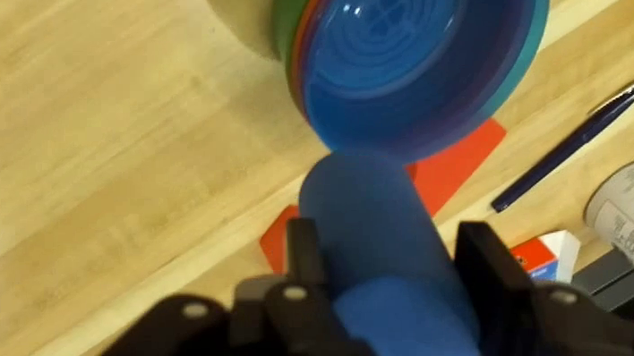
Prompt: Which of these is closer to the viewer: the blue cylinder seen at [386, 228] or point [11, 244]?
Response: That would be the blue cylinder seen at [386, 228].

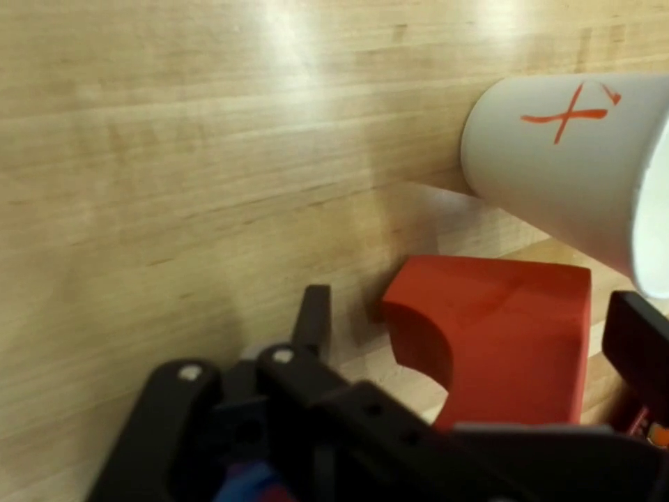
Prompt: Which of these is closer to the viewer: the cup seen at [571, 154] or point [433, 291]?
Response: That would be the cup seen at [571, 154].

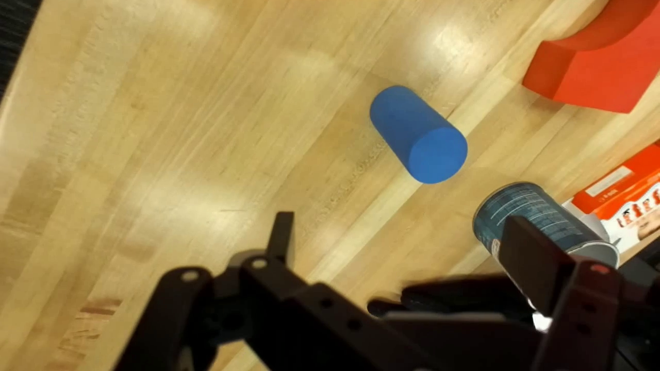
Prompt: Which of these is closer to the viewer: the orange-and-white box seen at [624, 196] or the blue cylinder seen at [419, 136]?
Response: That would be the blue cylinder.

